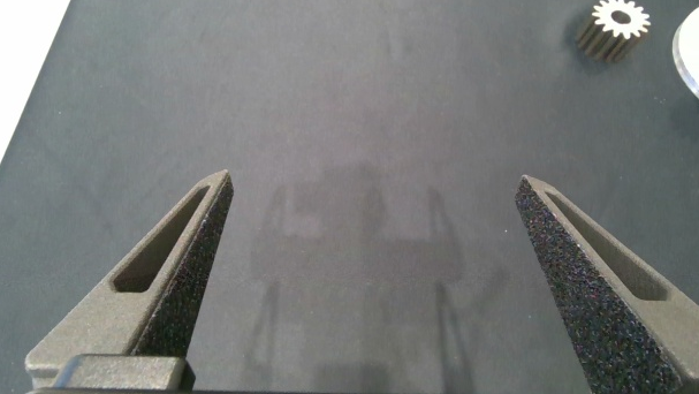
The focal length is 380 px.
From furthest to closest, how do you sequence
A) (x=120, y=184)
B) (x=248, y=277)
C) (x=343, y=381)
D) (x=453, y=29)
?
(x=453, y=29)
(x=120, y=184)
(x=248, y=277)
(x=343, y=381)

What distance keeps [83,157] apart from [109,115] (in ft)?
0.122

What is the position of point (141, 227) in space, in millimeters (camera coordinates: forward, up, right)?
(245, -20, -139)

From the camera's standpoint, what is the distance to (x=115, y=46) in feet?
1.001

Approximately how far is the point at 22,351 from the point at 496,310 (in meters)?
0.283

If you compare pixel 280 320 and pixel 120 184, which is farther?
pixel 120 184

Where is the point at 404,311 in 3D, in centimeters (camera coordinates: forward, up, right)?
(22.7, -7.0, 3.3)

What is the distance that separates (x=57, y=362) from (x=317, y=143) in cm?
22.2

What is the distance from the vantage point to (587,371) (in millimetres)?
88

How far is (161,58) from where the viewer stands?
0.301 metres

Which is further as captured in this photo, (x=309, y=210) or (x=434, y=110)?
(x=434, y=110)

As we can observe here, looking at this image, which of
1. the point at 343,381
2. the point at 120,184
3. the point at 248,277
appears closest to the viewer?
the point at 343,381

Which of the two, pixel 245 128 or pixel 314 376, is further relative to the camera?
pixel 245 128

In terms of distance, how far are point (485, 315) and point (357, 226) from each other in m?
0.095

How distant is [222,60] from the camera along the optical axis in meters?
0.300

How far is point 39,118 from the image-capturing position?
0.910 ft

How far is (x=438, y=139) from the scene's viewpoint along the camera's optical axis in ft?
0.897

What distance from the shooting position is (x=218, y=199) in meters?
0.106

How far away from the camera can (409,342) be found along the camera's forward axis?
22.0 cm

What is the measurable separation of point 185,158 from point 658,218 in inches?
12.87

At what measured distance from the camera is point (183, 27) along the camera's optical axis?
314 millimetres

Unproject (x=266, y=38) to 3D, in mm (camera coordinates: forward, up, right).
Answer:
(309, 132, -69)

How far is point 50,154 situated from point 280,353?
0.221 meters
